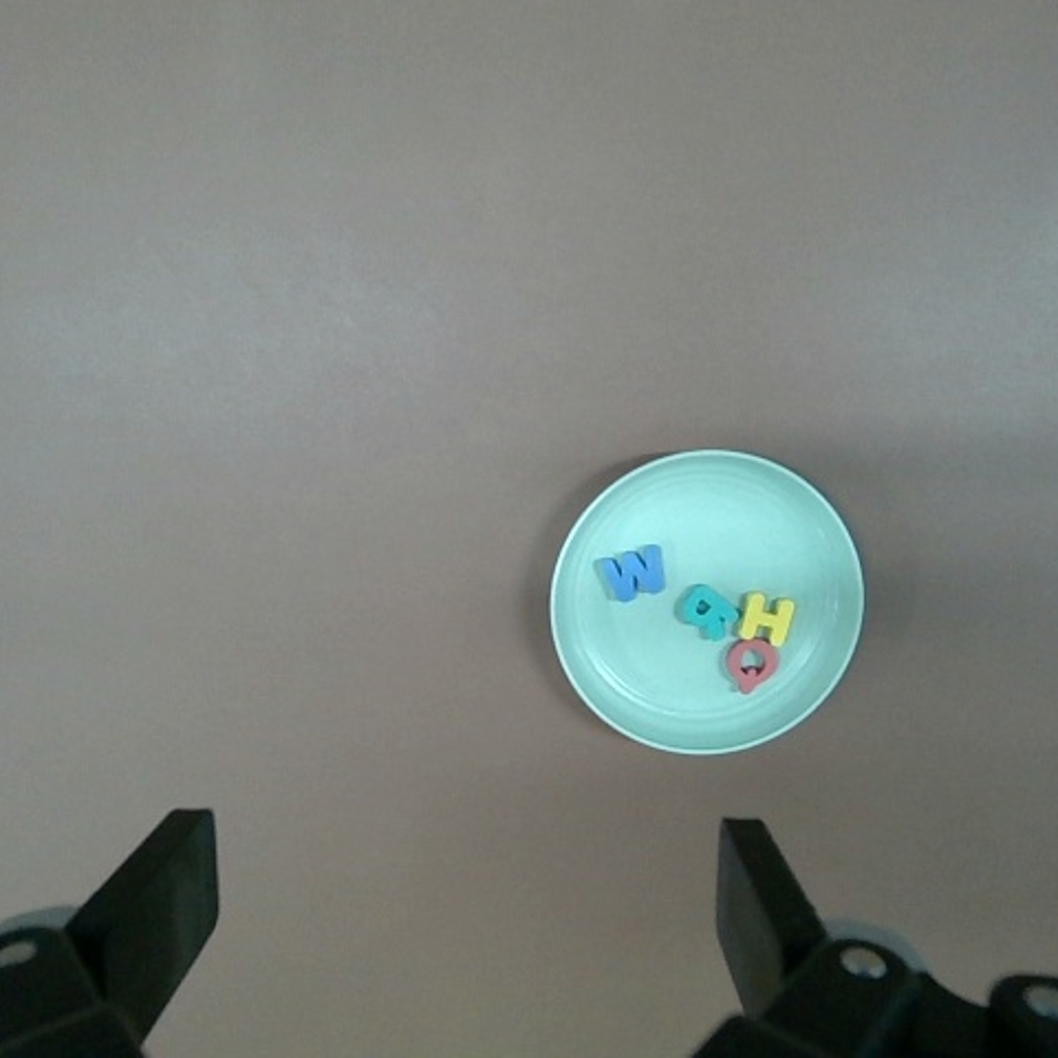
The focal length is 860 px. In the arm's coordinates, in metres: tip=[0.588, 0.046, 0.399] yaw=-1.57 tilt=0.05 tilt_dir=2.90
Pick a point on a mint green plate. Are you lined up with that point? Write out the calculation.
Mint green plate: pixel (739, 527)
Where the gripper would land: (514, 551)
Offset right in the picture ≈ 0.148 m
Offset up in the picture ≈ 0.014 m
Picture right, in the arm's axes = (cos(yaw), sin(yaw)) = (cos(-1.57), sin(-1.57)) = (0.001, -1.000)
Picture up, in the arm's axes = (-sin(yaw), cos(yaw)) = (1.000, 0.001)
Move = offset right × picture right + offset up × picture up = 0.148 × (0.001, -1.000) + 0.014 × (1.000, 0.001) = (0.014, -0.148) m
Target = tip + move = (0.588, 0.046) + (0.014, -0.148) = (0.602, -0.102) m
Distance to move = √(0.014² + (-0.148)²) = 0.149 m
Lined up (within 0.02 m)? 0.149 ≥ 0.02, so no
